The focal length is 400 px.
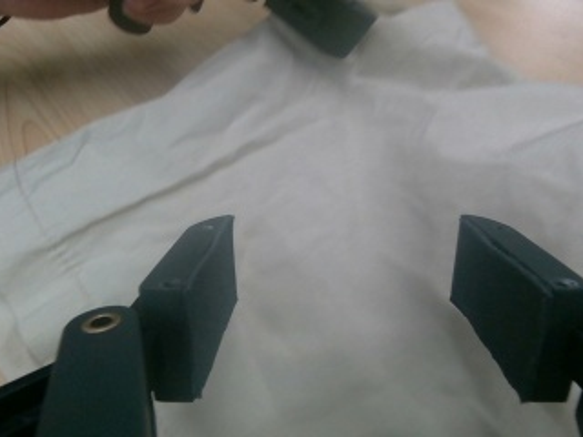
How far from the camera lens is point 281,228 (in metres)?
0.15

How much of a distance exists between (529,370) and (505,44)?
0.719 ft

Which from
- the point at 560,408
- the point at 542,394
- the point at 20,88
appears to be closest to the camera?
the point at 542,394

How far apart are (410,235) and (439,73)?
10.2 centimetres

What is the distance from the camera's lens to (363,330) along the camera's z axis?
126mm

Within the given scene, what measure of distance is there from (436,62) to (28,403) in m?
0.21

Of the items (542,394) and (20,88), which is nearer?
(542,394)

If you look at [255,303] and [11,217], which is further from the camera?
[11,217]

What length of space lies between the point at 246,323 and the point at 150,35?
0.709 ft

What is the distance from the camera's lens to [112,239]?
155 mm

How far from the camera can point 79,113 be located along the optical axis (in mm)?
217

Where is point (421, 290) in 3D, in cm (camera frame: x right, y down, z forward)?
(4.3, 2.4, 12.9)

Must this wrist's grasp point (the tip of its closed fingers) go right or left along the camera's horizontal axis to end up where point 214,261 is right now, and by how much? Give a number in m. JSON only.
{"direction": "left", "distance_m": 0.031}

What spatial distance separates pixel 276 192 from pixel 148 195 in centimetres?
5.3

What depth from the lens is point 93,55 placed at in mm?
254

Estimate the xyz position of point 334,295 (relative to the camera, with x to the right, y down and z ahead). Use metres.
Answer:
(0.015, 0.027, 0.135)

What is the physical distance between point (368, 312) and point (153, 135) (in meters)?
0.13

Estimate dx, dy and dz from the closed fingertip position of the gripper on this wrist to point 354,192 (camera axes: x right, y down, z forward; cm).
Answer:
(1.1, -1.7, 4.7)

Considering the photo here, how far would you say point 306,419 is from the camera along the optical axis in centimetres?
11.3

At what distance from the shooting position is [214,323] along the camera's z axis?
0.266 feet

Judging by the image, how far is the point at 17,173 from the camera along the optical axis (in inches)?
7.46

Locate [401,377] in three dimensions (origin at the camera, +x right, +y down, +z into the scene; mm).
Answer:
(33, 48, 117)

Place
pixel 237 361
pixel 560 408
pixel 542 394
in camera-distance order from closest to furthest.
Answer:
pixel 542 394 → pixel 560 408 → pixel 237 361

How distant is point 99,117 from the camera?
21.4cm

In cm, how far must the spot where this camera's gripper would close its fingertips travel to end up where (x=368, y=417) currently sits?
5.1

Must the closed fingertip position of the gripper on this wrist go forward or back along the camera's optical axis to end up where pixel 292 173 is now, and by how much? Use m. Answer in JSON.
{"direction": "forward", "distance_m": 0.056}

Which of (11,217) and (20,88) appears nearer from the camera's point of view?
(11,217)
